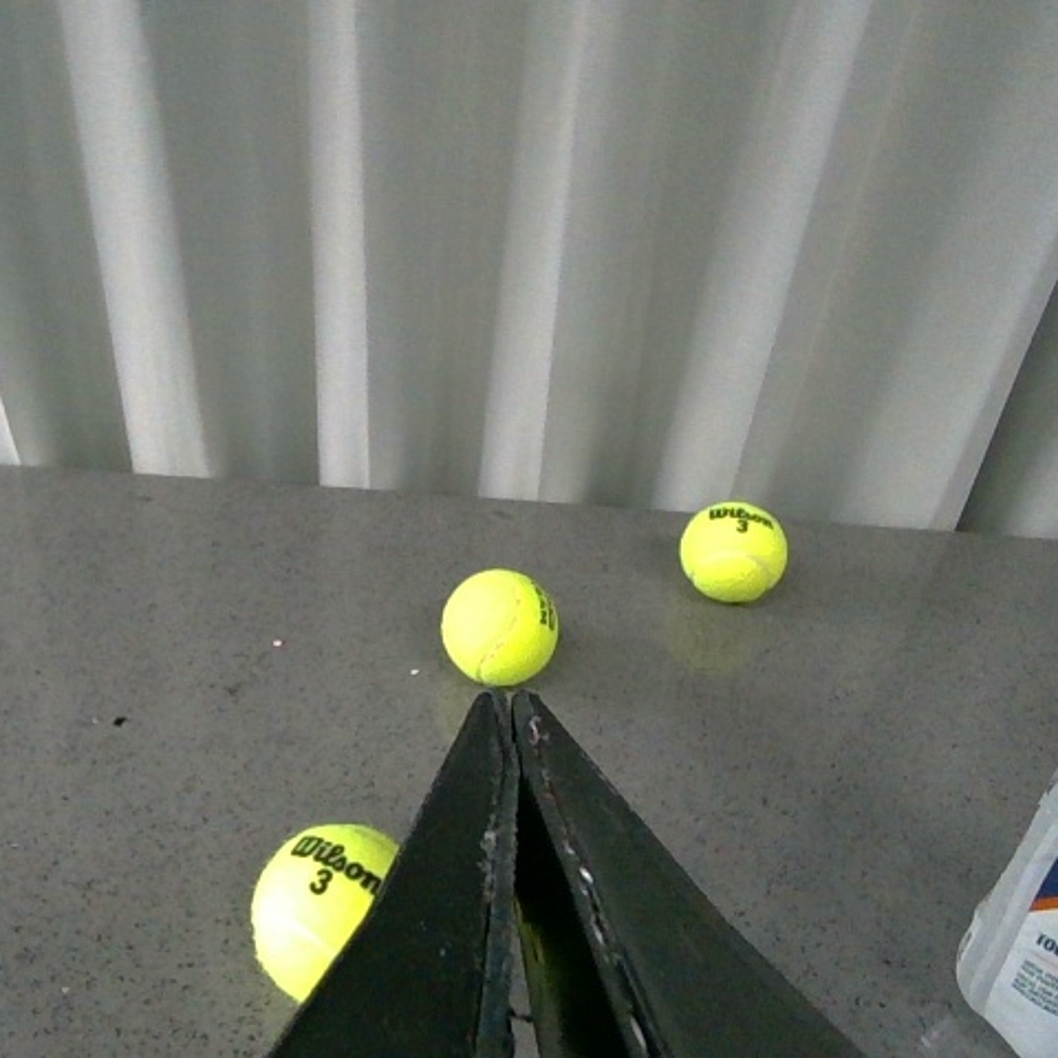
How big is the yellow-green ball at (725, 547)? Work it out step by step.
Physical size ≈ 6.7 cm
Opposite edges: (686, 528), (781, 575)
Apparent size = √((781 - 686)² + (575 - 528)²) = 106 px
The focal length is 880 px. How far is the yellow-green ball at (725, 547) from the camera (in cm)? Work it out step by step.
Distance = focal length × physical size / apparent size = 880 × 6.7 / 106 = 55.6 cm
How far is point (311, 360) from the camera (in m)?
0.676
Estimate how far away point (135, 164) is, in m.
0.582
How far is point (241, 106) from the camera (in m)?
0.585
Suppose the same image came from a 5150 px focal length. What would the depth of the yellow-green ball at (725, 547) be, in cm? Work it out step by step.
Distance = focal length × physical size / apparent size = 5150 × 6.7 / 106 = 325.5 cm
